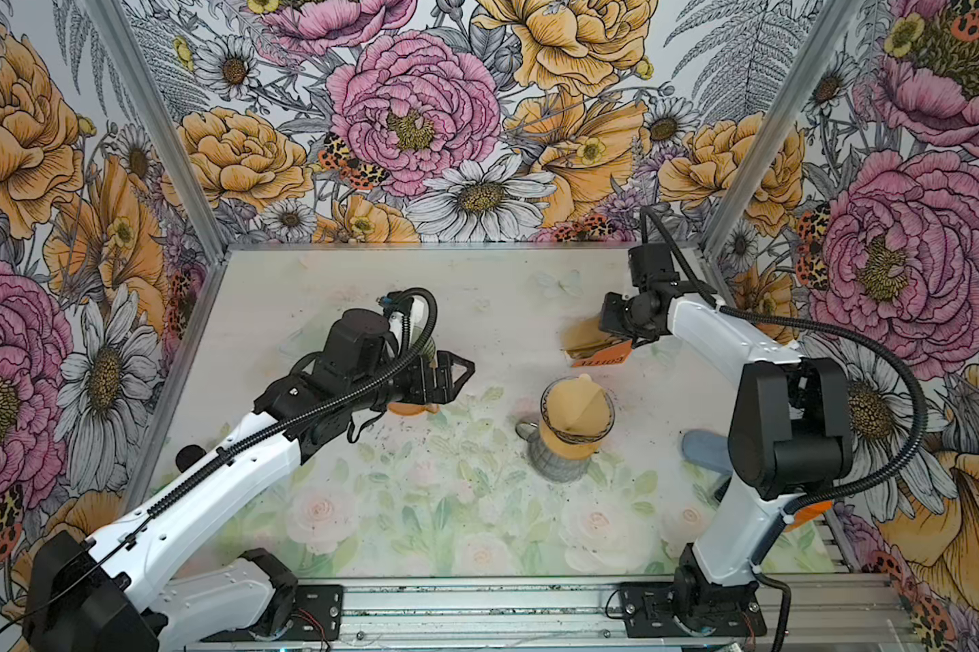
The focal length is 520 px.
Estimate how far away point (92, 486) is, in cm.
82.7
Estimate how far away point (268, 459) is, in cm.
49.5
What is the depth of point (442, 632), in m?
0.741
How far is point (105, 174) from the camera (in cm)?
87.6
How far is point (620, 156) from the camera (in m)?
1.102
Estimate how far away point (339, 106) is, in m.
1.013
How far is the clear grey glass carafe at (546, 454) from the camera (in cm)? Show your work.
Real size ~ 12.7 cm
Endpoints: (514, 433), (579, 476)
Size in the image = sqrt((579 - 514)**2 + (476 - 433)**2) = 78 px
Depth = focal length * real size / size in the image = 520 * 12.7 / 78 = 84.7 cm
